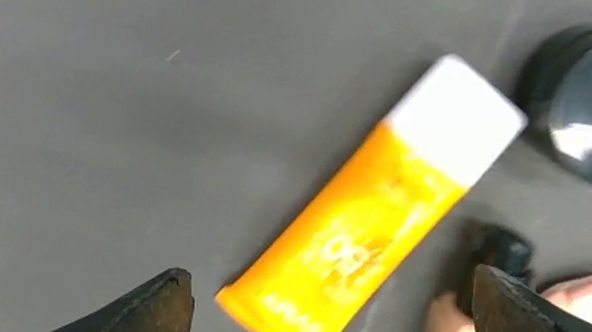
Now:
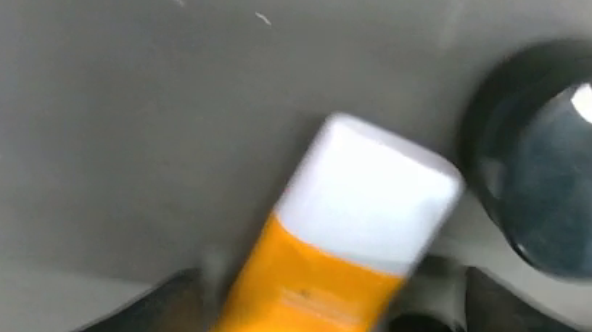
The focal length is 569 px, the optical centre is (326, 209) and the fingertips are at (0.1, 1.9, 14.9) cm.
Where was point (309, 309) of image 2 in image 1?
[393, 201]
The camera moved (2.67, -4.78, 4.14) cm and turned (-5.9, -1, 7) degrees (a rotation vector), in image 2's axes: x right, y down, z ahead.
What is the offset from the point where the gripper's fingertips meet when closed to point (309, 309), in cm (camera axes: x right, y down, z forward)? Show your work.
In image 1: (393, 201)
Lens distortion: small
Corrected for the turn = (393, 201) rotated by (5.9, 1, -7) degrees = (399, 133)
Parallax in y = 133 - 309 = -176 px
Pixels from centre = 133 - 209 = -76 px
Depth = (focal length × move down - pixels from centre × move ahead) / parallax = (569 × (-4.78) - (-76) × 4.14) / (-176) = (-2719.82 - (-314.64)) / (-176) = -2405.18 / (-176) = 13.7 cm
Right of the camera = (x - centre x) × depth / focal length = (309 - 326) × 13.7 / 569 = -0.4 cm
Down from the camera = (y - centre y) × depth / focal length = (309 - 209) × 13.7 / 569 = 2.4 cm
From the fingertips = (right, down, depth) - fingertips = (-0.4, 2.4, 13.7) - (0.1, 1.9, 14.9) = (-0.5, 0.5, -1.2) cm
Is that point where the fingertips would close? yes
